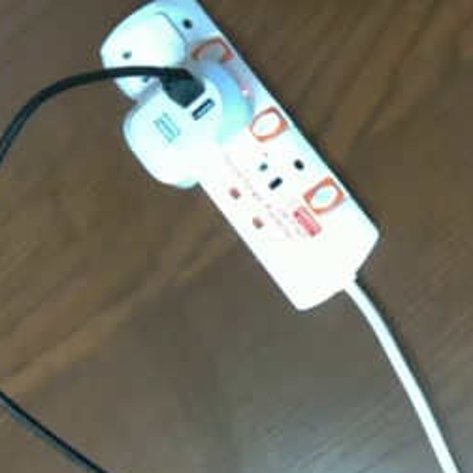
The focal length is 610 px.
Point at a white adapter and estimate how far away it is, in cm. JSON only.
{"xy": [227, 142], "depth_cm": 34.2}
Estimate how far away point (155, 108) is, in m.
0.329
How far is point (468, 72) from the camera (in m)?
0.363
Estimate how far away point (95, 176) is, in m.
0.397
